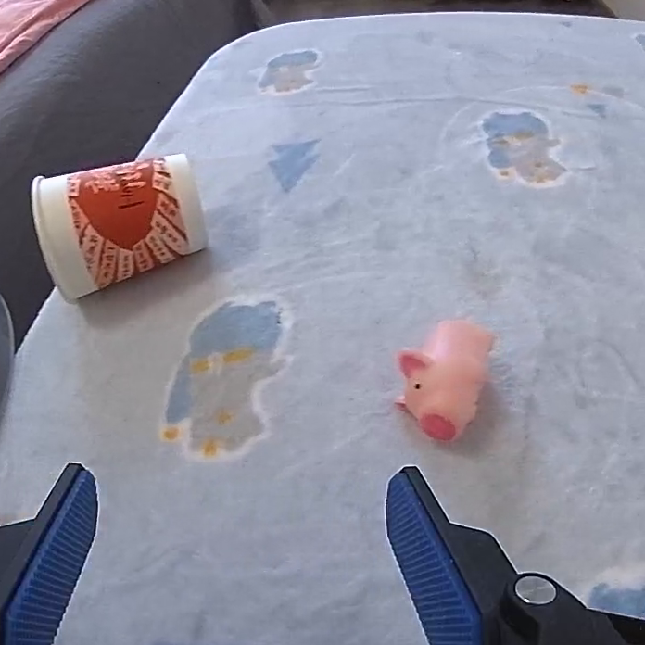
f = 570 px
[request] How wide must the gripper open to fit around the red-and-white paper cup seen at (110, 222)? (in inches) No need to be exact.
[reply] 2 in
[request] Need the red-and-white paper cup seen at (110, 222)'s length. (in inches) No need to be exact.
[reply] 3 in
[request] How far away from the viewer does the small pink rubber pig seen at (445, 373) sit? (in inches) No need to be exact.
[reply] 7 in
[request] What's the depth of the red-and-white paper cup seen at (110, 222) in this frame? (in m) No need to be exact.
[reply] 0.27 m
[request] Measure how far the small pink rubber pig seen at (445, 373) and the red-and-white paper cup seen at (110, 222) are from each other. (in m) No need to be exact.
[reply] 0.17 m
